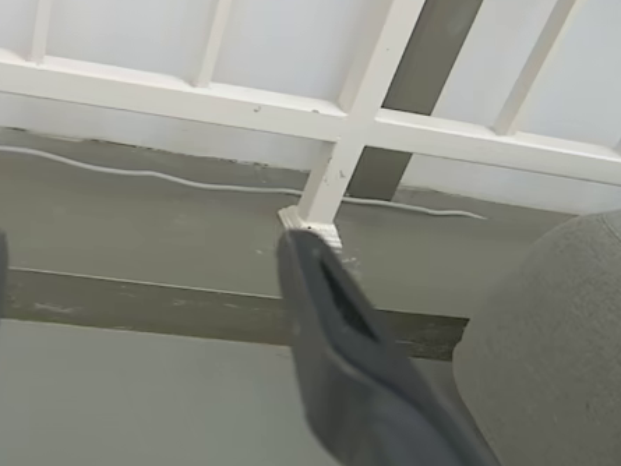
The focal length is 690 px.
Along the camera's viewing axis, the point at column 367, row 271 is 92.9 cm out.
Depth-wise, of the point at column 197, row 433 and the point at column 108, row 152, the nearer is the point at column 197, row 433.
In this image, the depth of the point at column 620, row 399 is roughly 57.5 cm.
The z-distance from the camera to the point at column 143, row 189 is 91.7 cm.
The direct distance between the point at column 108, row 152 and the point at column 620, row 399 works out to 68.8 cm.
